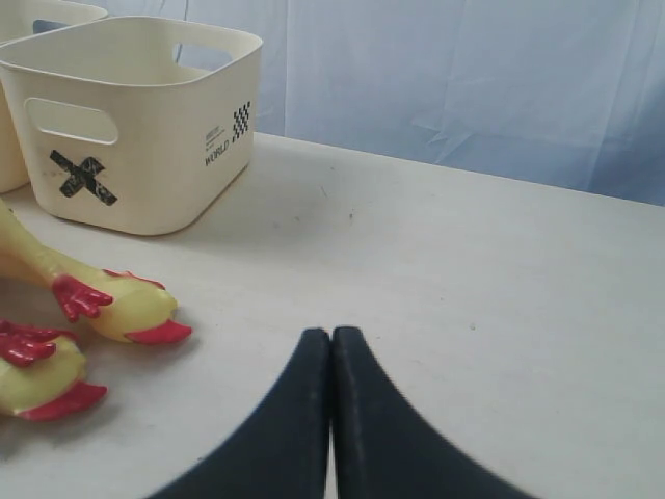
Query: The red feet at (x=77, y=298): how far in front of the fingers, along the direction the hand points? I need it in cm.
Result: 17.4
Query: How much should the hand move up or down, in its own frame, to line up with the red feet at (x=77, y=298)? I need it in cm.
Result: down by 7.5
